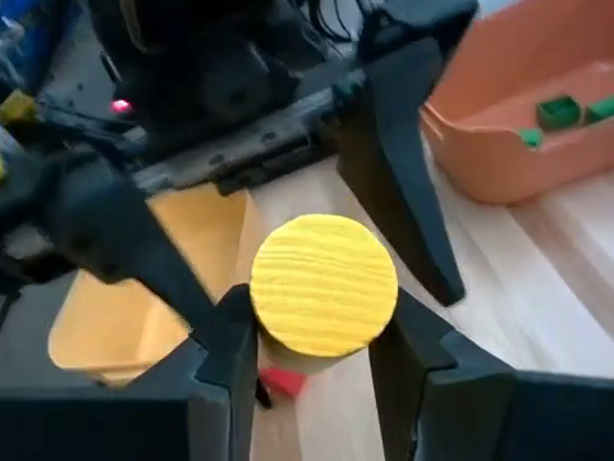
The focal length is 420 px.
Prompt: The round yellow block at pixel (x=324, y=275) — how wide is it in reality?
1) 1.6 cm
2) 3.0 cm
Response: 2

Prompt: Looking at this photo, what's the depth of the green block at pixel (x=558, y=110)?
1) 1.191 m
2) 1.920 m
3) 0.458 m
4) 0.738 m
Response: 3

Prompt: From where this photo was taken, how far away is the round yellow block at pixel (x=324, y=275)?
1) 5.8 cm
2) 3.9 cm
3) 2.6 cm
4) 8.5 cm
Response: 4

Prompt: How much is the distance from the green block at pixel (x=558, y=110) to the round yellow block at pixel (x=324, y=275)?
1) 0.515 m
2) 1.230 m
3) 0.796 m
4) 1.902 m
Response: 1

